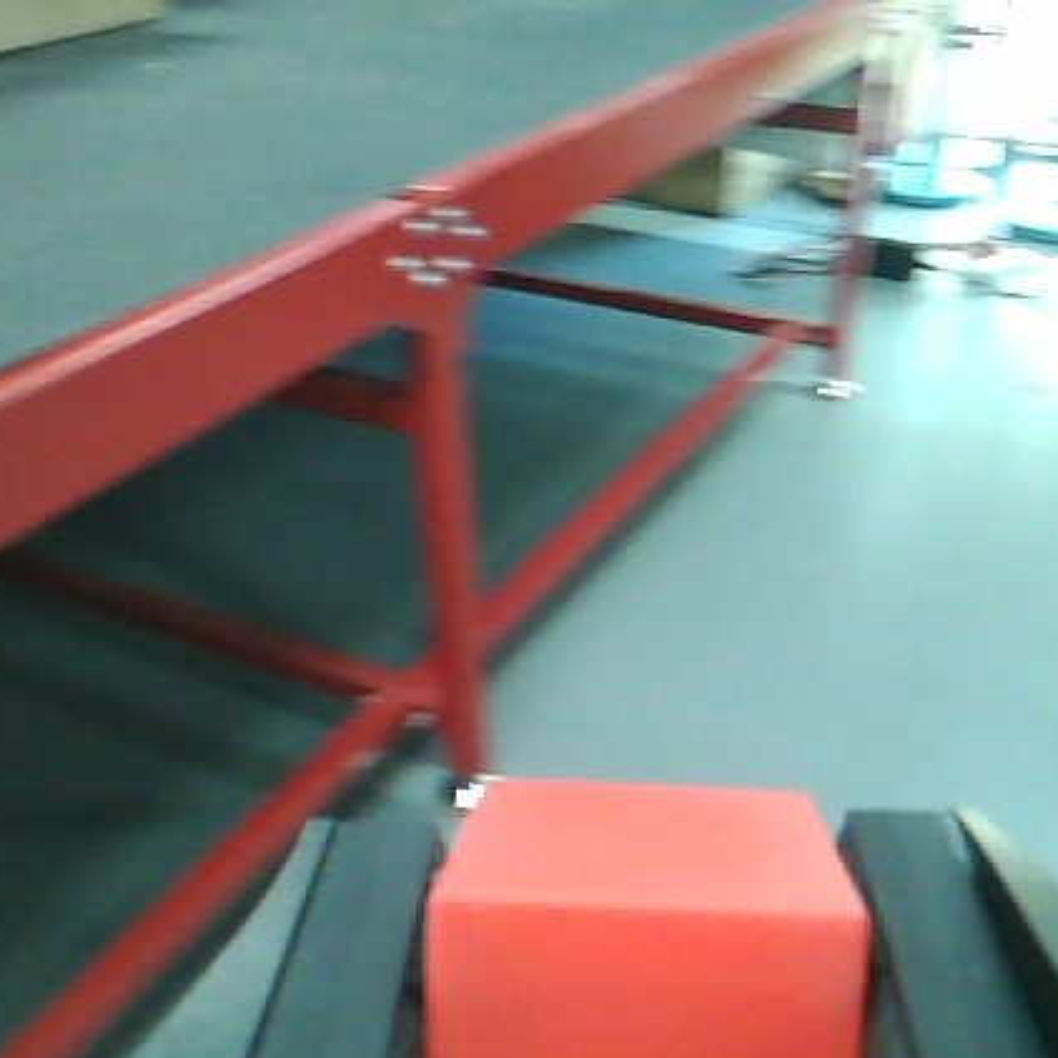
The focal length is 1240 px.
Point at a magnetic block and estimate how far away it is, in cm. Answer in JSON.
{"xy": [645, 951], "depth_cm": 9.8}
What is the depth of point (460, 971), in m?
0.099
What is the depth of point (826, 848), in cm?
11.0
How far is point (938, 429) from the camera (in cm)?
253.0
